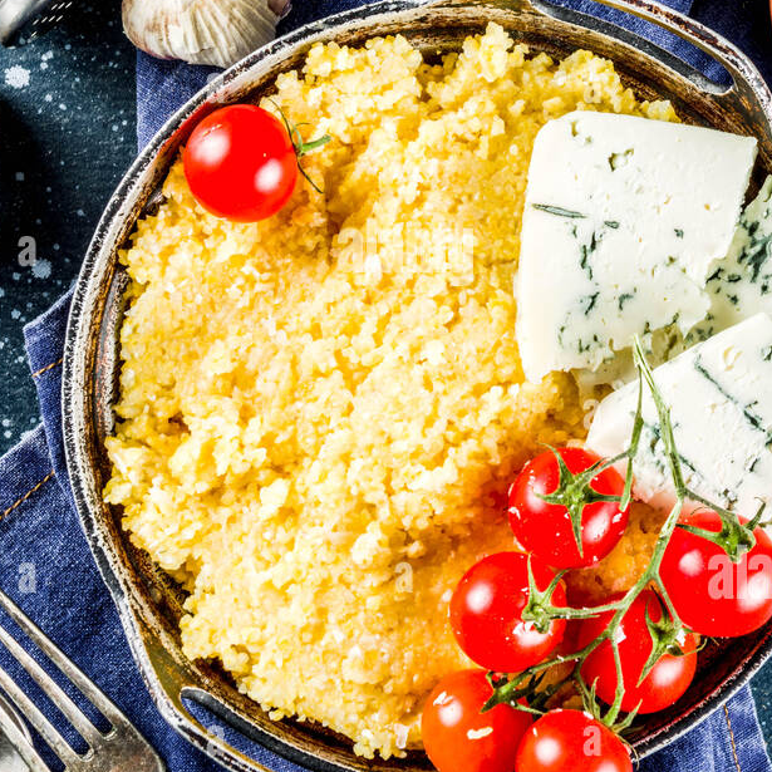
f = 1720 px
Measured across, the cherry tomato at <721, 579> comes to 2.9cm.
